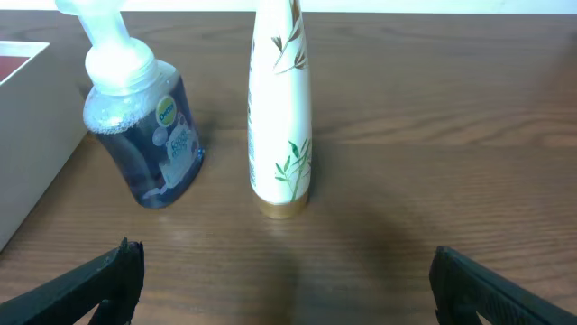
By my estimate, the spot at (301,143) is 0.193 m from the camera.
In this image, the spot at (331,124) is behind the spot at (135,259) by roughly 0.238 m.
The spot at (422,197) appears at a camera distance of 0.262 m.
Checking the spot at (260,54) against the spot at (376,42), the farther from the camera turns out to be the spot at (376,42).
By my estimate, the spot at (196,43) is 0.457 m from the camera.
The 3D distance between the spot at (376,42) and the spot at (422,197) comes to 0.294 m.
